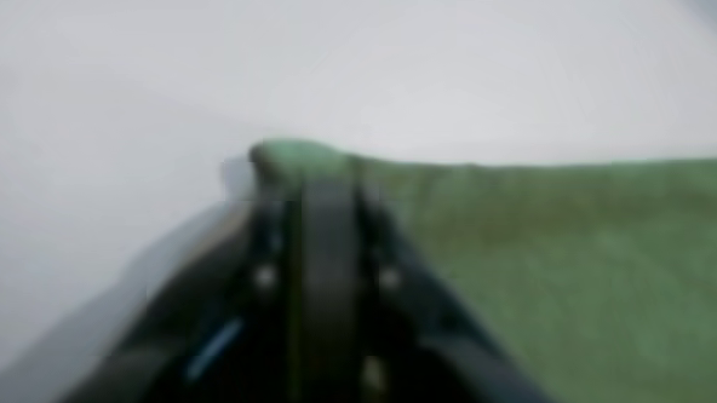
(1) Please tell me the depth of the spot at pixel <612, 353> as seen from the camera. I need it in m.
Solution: About 0.135 meters
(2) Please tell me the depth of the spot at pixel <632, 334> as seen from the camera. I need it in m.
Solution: About 0.138 meters
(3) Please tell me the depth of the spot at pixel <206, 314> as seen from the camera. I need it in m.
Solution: About 0.084 meters
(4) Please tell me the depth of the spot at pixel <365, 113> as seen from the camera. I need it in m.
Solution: About 0.124 meters
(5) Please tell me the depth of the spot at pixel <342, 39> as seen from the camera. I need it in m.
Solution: About 0.124 meters
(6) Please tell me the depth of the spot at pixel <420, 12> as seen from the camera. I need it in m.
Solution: About 0.128 meters
